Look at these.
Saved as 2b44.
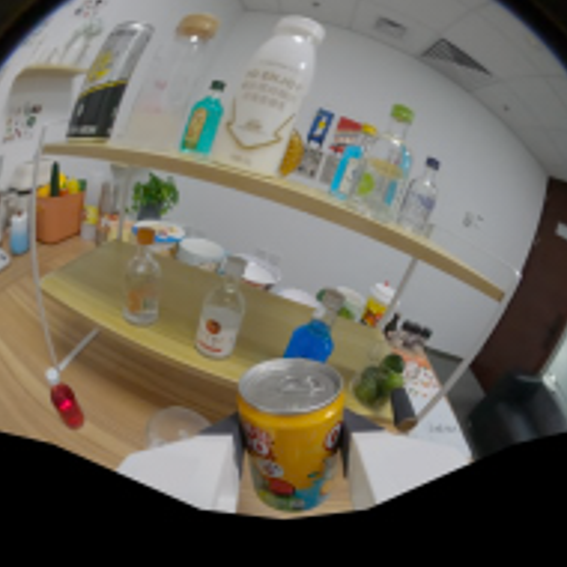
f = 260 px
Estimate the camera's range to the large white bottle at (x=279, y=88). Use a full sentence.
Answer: The range from the camera to the large white bottle at (x=279, y=88) is 13.9 centimeters.
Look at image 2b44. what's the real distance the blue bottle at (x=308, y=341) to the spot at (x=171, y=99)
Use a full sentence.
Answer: A straight line from the blue bottle at (x=308, y=341) to the spot at (x=171, y=99) would be 23.5 centimeters long.
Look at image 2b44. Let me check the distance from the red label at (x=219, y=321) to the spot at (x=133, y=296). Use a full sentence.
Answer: The estimated distance from the spot at (x=133, y=296) to the red label at (x=219, y=321) is 9.0 centimeters.
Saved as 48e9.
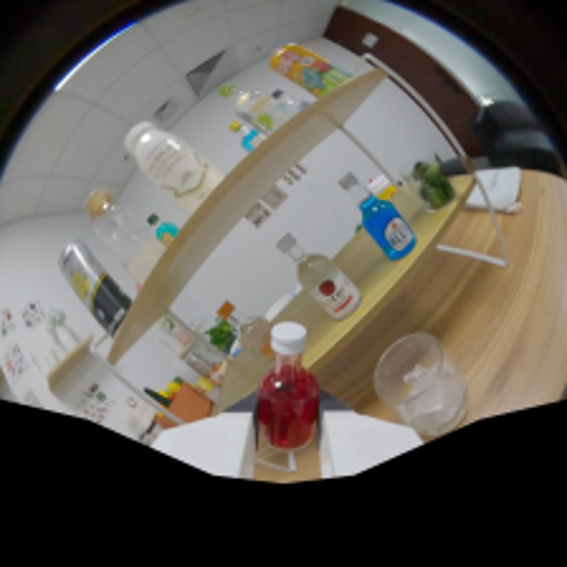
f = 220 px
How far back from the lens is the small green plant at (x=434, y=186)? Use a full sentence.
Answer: Relative to the camera, the small green plant at (x=434, y=186) sits at a depth of 17.7 centimeters.
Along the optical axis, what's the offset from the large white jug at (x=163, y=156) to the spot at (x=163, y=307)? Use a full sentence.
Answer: From the camera, the spot at (x=163, y=307) is more distant than the large white jug at (x=163, y=156) by 14.8 centimeters.
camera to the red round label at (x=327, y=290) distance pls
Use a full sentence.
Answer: The distance between the lens and the red round label at (x=327, y=290) is 20.0 centimeters.
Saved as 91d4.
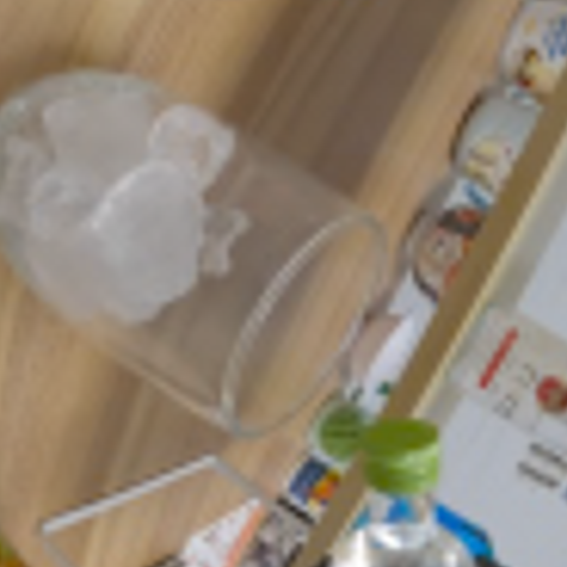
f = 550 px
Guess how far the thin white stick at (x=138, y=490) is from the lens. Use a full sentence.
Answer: The photo places the thin white stick at (x=138, y=490) at a depth of 37.3 centimeters.
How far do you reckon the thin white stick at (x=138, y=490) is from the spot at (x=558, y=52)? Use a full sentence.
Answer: The thin white stick at (x=138, y=490) and the spot at (x=558, y=52) are 56.9 centimeters apart.
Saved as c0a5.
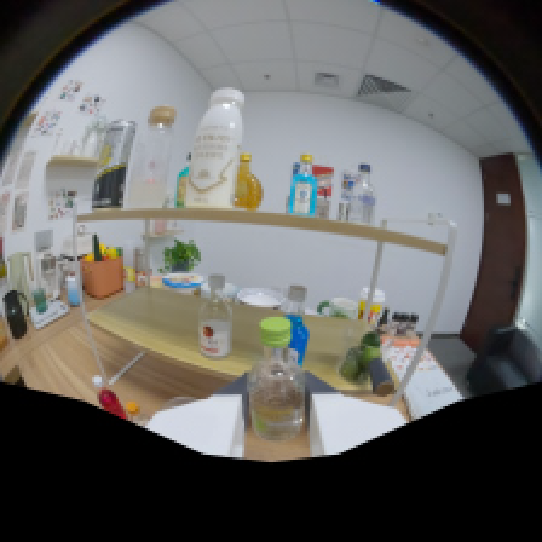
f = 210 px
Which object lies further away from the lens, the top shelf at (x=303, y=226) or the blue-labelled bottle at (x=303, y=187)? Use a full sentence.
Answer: From the camera's viewpoint, the farther of the top shelf at (x=303, y=226) and the blue-labelled bottle at (x=303, y=187) is the blue-labelled bottle.
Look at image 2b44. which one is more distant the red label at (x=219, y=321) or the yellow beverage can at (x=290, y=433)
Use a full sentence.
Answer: Comparing the yellow beverage can at (x=290, y=433) and the red label at (x=219, y=321), the more distant object is the red label.
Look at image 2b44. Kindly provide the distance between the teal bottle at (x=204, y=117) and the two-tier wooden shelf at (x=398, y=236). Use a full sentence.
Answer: Measured in 3D, the distance from the teal bottle at (x=204, y=117) to the two-tier wooden shelf at (x=398, y=236) is 24.4 centimeters.
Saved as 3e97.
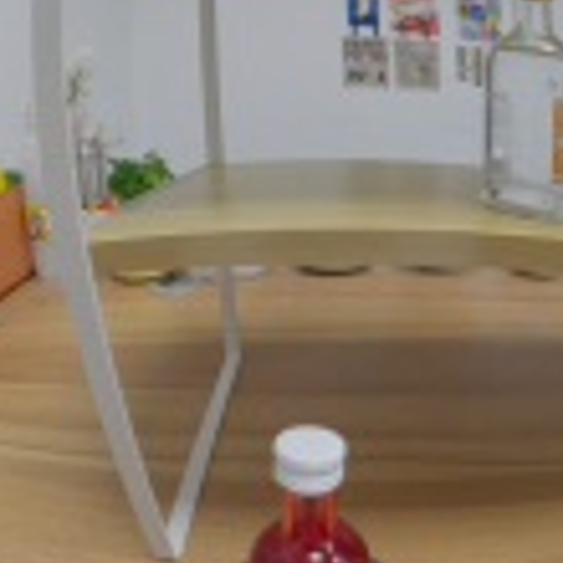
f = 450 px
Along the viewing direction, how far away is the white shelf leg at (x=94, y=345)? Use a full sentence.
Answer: The white shelf leg at (x=94, y=345) is at a depth of 13.7 centimeters.
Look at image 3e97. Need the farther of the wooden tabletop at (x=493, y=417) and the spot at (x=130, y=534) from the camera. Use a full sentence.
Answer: Of the wooden tabletop at (x=493, y=417) and the spot at (x=130, y=534), the camera is farther from the wooden tabletop at (x=493, y=417).
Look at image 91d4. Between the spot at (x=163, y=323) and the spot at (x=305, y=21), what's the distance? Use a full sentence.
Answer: The spot at (x=305, y=21) lies at a distance from the spot at (x=163, y=323) of about 22.2 centimeters.
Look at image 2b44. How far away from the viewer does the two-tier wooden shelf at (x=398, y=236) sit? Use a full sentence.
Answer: The distance between the lens and the two-tier wooden shelf at (x=398, y=236) is 15.8 centimeters.
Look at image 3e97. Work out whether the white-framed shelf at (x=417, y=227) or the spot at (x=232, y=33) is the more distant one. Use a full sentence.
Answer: Comparing how far the white-framed shelf at (x=417, y=227) and the spot at (x=232, y=33) are from the camera, the farther is the spot at (x=232, y=33).
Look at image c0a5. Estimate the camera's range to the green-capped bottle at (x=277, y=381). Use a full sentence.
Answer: The distance between the lens and the green-capped bottle at (x=277, y=381) is 9.4 centimeters.
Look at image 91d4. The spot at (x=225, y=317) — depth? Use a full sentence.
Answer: The estimated depth of the spot at (x=225, y=317) from the camera is 10.4 centimeters.
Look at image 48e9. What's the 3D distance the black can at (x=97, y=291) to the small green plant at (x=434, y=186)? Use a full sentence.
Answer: Between the black can at (x=97, y=291) and the small green plant at (x=434, y=186), the distance is 39.3 centimeters.
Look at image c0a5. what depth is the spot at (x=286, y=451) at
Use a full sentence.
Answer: The range from the camera to the spot at (x=286, y=451) is 23.6 centimeters.
